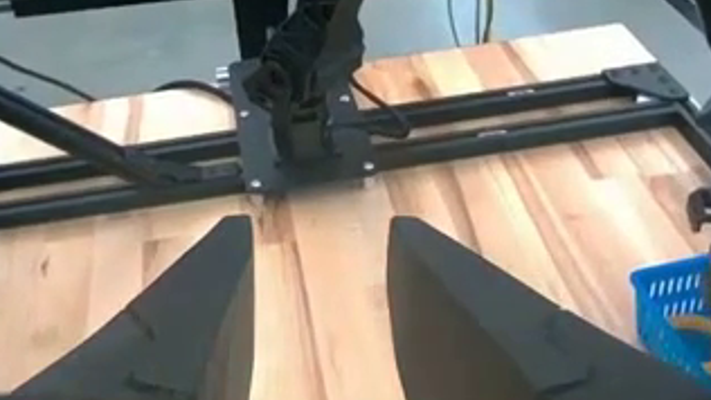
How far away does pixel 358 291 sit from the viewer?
62.0cm

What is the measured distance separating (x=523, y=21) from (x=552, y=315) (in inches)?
100.97

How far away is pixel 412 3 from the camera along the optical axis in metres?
2.58

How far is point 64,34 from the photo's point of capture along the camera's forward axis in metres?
2.44

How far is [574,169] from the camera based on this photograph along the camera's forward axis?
2.353 feet

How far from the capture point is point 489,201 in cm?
69.0

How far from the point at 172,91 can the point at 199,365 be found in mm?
793

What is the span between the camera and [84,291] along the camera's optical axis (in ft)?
2.03

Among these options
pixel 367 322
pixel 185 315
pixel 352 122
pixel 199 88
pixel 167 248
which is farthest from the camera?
pixel 199 88

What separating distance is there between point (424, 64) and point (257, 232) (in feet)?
1.00

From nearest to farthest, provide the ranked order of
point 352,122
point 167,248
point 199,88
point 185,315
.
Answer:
point 185,315 → point 167,248 → point 352,122 → point 199,88

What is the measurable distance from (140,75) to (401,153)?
1727 millimetres

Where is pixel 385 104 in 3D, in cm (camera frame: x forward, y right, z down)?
(75.8, 2.9, -10.0)

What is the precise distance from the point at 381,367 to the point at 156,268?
8.41 inches

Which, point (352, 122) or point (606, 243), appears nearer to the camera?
point (606, 243)

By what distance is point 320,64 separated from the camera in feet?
1.97

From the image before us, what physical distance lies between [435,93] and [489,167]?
122 mm

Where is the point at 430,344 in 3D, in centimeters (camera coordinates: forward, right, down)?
(9.0, 0.8, 1.7)

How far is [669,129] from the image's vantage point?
0.76 meters

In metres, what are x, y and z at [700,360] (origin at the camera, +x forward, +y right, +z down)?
(0.563, 0.240, 0.111)

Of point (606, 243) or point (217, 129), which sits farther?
point (217, 129)

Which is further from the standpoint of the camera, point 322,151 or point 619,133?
point 619,133

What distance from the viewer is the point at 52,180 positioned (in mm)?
700
